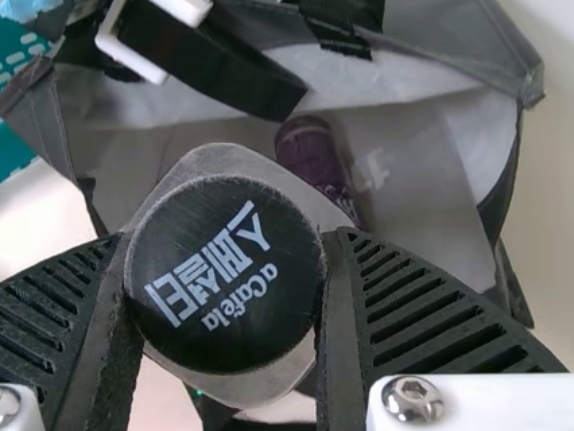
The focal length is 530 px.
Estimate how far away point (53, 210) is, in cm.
56.3
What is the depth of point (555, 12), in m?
0.45
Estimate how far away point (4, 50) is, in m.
0.73
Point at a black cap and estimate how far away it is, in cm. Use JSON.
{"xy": [224, 274], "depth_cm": 9.7}
